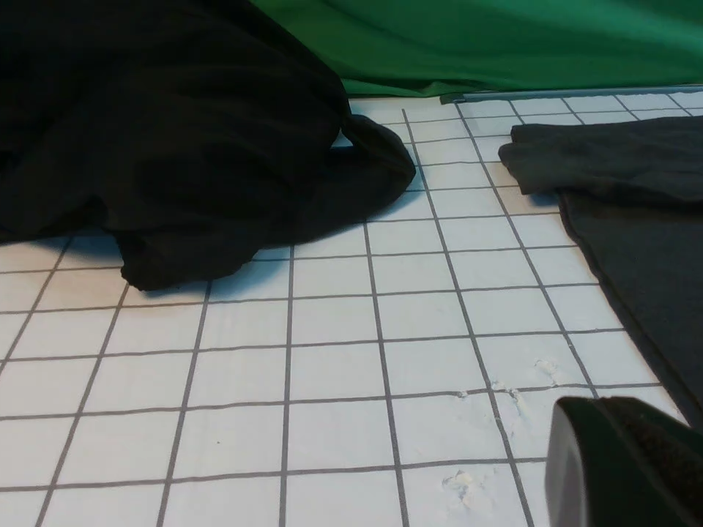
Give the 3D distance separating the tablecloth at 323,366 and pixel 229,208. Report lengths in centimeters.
Around 10.8 centimeters.
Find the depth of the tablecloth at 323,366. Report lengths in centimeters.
Around 32.8 centimeters.
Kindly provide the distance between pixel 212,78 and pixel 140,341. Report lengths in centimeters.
Around 17.6 centimeters.
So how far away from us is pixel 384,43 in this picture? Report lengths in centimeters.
Around 59.9 centimeters.
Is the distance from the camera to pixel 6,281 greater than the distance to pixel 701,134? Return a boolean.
False
